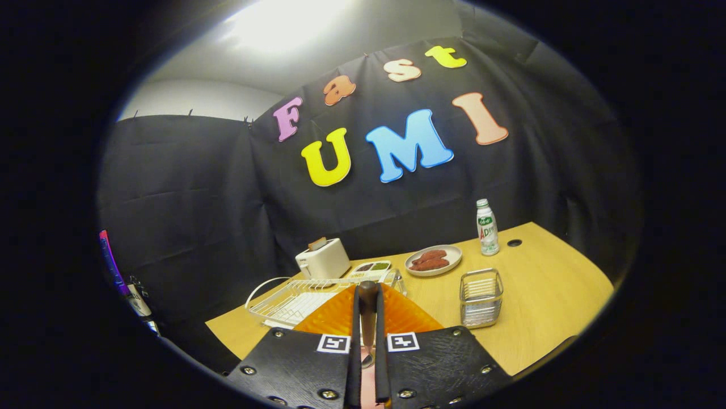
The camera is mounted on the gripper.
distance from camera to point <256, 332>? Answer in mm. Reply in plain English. The camera sees point <256, 332> at a depth of 337 millimeters.
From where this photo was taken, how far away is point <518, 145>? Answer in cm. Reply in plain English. The z-distance from the camera to point <518, 145> is 52.8 centimeters.
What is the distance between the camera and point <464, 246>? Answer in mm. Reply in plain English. The camera sees point <464, 246> at a depth of 623 millimeters.
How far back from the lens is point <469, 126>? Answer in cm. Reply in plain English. In camera coordinates, point <469, 126> has a depth of 60.7 centimeters.
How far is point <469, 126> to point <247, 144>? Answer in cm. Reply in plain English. In the real scene, point <469, 126> and point <247, 144> are separated by 134.8 centimeters, point to point.
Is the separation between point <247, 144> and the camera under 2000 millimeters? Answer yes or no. Yes.
